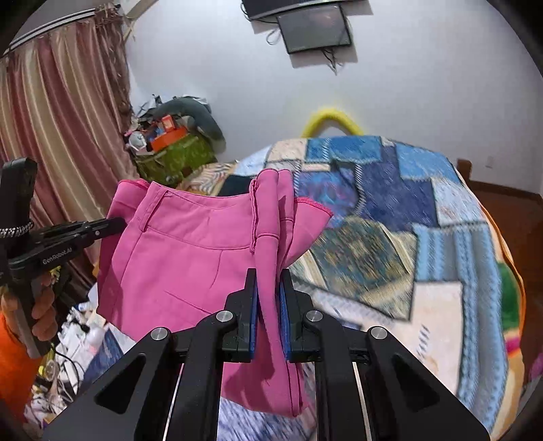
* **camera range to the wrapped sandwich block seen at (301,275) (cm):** not in this picture
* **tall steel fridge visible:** no
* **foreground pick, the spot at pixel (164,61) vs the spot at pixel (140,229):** spot at pixel (140,229)
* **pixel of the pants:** (176,258)
